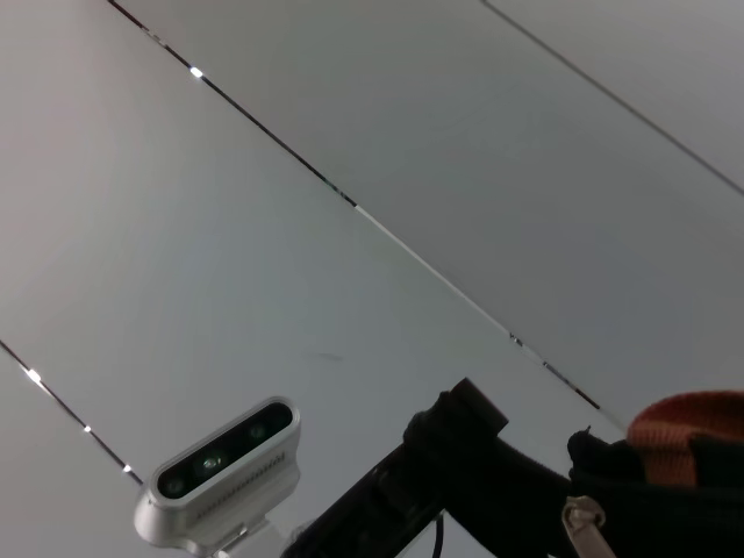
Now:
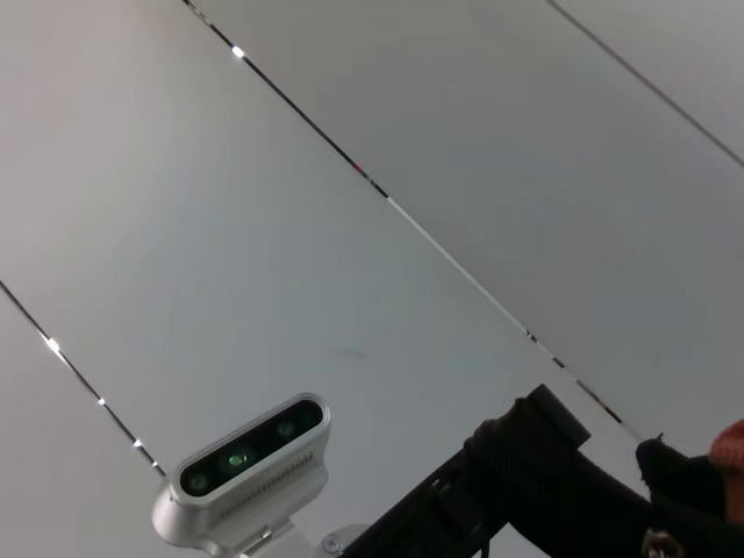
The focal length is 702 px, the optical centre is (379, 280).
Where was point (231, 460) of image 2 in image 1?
[206, 464]
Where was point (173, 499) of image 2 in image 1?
[151, 502]
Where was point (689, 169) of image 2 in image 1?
[638, 160]
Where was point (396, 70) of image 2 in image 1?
[355, 83]
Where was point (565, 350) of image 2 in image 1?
[539, 345]
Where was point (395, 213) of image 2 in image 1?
[366, 221]
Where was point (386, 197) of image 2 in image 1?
[355, 205]
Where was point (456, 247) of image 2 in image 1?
[426, 251]
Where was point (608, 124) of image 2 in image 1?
[558, 123]
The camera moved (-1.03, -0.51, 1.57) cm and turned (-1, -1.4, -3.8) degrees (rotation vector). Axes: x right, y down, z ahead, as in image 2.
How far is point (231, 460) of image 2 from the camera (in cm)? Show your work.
In image 1: (206, 464)
Lens distortion: small
Without the rotation = (206, 464) rotated by (1, 1.4, 3.8) degrees = (214, 439)
Disparity in y = 439 − 460 = -21 px
Pixels from centre = 439 − 280 = 159 px
Depth = (focal length × move down − pixels from centre × move ahead) ÷ disparity = (702 × (-0.51) − 159 × 1.57) ÷ (-21) = (-358.02 − 249.63) ÷ (-21) = -607.65 ÷ (-21) = 28.9 cm
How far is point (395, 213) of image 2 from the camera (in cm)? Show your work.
In image 1: (366, 221)
Lens distortion: small
Without the rotation = (366, 221) rotated by (1, 1.4, 3.8) degrees = (387, 208)
Disparity in x = 387 − 395 = -8 px, too small to triangulate
Estimated depth ≈ 87.7 cm
